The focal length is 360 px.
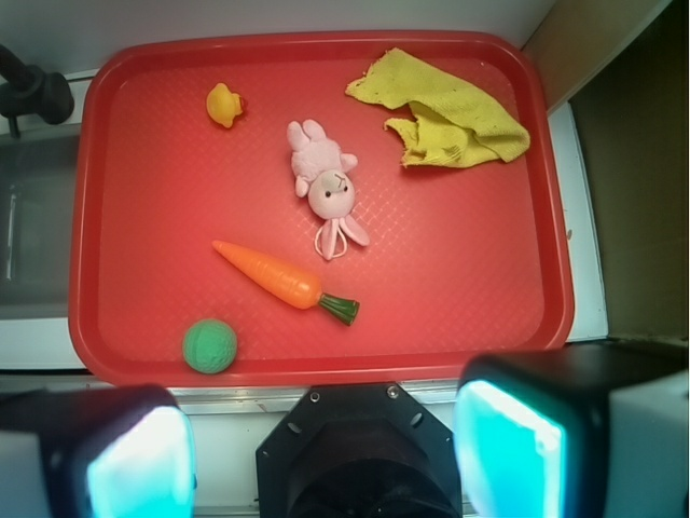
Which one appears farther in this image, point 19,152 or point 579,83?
point 19,152

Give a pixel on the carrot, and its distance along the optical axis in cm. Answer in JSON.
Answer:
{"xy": [279, 276], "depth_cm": 26.7}

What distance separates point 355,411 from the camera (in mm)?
266

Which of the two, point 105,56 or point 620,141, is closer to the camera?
point 620,141

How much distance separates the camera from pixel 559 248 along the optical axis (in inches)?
11.13

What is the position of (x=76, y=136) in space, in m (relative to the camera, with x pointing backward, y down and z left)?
(-0.310, -0.117, 0.231)

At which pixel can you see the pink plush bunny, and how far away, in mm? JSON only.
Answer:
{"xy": [323, 182], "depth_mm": 265}

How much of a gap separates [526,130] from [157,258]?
1.104 feet

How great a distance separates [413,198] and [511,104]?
0.419 ft

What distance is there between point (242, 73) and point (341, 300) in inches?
8.65

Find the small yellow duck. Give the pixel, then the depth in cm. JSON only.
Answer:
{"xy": [223, 105], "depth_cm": 28.7}

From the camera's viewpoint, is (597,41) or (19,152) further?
(19,152)

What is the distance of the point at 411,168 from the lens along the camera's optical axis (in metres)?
0.30

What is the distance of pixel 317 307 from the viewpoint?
0.29 meters

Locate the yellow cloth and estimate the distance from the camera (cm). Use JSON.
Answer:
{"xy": [452, 114], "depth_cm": 29.0}

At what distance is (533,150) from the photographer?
29.8cm

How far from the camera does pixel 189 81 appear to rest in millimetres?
311

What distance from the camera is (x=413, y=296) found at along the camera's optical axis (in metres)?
0.29

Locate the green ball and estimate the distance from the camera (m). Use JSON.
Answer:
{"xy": [210, 345], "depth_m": 0.257}

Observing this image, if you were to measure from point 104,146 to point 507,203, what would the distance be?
0.36m

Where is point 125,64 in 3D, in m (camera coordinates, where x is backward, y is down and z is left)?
(-0.305, -0.181, 0.183)

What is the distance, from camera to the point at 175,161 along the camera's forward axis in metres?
0.30
